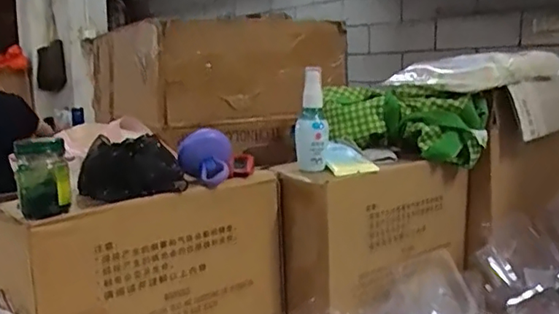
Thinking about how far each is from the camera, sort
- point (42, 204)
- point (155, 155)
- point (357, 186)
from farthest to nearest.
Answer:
point (357, 186)
point (155, 155)
point (42, 204)

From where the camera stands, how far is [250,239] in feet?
2.121

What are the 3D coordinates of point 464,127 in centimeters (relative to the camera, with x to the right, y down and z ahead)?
(23.2, -3.7, 71.7)

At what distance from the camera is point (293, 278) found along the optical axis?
26.61 inches

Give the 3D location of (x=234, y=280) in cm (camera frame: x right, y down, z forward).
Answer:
(-5.0, 13.9, 64.0)

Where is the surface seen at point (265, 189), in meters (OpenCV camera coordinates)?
(-0.016, 0.037, 0.648)

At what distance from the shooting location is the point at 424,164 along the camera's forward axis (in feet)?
2.420

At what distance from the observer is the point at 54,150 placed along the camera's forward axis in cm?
51.6

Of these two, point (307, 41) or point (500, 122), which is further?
point (307, 41)

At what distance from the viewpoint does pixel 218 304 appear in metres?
0.626

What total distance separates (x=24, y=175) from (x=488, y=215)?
59.4cm

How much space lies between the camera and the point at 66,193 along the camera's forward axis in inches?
20.36

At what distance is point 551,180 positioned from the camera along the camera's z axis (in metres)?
0.820

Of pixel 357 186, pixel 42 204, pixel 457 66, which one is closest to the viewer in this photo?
pixel 42 204

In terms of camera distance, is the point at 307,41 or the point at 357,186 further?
the point at 307,41

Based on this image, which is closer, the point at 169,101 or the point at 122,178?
the point at 122,178

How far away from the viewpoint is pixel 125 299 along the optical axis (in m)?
0.553

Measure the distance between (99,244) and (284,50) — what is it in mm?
476

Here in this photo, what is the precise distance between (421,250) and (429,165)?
0.114 meters

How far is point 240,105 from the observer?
2.889ft

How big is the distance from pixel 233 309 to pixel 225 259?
2.33 inches

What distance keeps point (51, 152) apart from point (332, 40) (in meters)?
0.544

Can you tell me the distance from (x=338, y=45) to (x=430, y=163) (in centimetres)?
29.8
